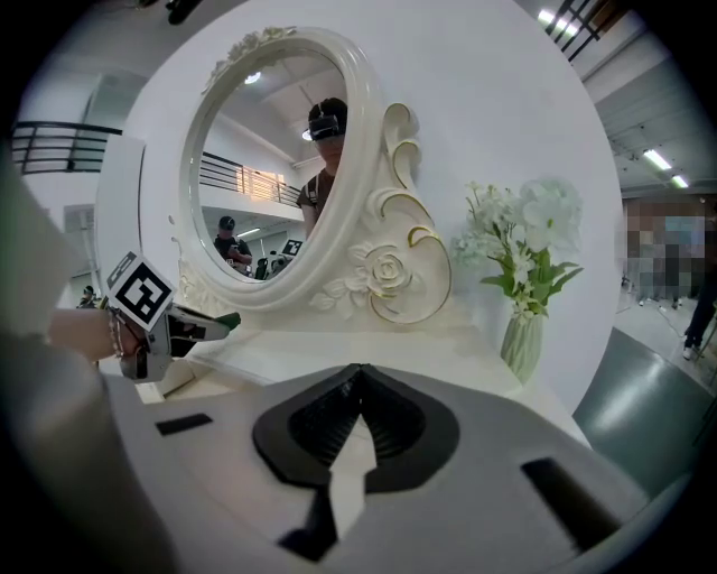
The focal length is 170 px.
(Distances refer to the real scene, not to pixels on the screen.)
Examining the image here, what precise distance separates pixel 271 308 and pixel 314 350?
10.9 cm

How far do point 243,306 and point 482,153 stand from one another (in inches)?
19.60

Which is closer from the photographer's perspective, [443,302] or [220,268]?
[443,302]

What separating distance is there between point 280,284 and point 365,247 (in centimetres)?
14.8

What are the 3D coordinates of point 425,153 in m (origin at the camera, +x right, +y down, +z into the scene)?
(0.096, -0.192, 0.209)

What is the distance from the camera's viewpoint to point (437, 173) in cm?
21.1

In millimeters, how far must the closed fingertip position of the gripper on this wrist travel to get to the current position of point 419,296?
148

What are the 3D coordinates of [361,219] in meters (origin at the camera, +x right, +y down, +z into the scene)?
(0.001, -0.083, 0.217)

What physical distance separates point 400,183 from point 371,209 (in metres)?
0.05

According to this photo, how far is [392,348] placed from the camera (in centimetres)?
21.9

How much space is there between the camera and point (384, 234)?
8.63 inches

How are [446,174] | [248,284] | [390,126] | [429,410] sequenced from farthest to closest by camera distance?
[248,284], [446,174], [390,126], [429,410]

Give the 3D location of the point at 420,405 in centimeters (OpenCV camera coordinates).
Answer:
(2.5, 5.2, 5.9)

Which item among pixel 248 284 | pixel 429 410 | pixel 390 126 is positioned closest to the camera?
pixel 429 410

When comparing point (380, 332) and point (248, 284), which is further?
point (248, 284)

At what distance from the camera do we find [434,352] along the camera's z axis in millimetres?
194

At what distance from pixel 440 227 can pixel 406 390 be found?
0.702 feet

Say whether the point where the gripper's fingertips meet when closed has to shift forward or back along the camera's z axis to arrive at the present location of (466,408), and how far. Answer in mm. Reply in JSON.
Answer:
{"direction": "back", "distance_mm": 53}

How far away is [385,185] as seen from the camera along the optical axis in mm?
203

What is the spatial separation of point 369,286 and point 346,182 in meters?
0.14

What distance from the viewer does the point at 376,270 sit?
0.694 feet

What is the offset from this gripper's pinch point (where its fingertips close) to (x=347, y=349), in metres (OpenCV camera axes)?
(-0.012, 0.045, 0.126)

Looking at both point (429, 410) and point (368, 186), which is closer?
point (429, 410)

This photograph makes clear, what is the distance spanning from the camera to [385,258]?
21.0cm

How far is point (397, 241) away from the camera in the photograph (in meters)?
0.22

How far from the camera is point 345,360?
208mm

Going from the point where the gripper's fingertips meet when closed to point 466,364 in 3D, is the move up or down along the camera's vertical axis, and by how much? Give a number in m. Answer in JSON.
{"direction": "down", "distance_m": 0.040}
